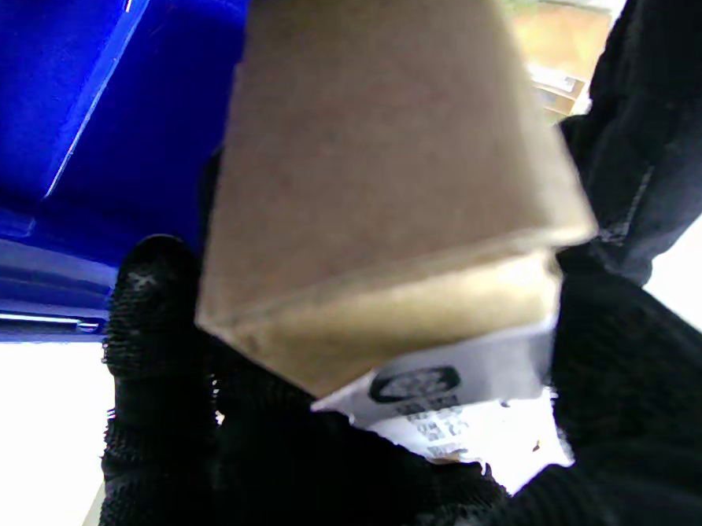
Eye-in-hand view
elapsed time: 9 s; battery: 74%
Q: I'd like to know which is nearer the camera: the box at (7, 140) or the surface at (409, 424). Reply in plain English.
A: It looks like the surface at (409, 424) is nearer.
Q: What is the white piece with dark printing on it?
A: It looks like a torn paper label.
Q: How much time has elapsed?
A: 9 seconds
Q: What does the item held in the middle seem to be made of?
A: Cardboard
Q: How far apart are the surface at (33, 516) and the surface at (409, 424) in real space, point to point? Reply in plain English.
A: roughly 411 mm
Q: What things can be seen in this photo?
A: A brown box with a torn white label, black fabric-covered gripper fingers, and a shiny blue object are in view.
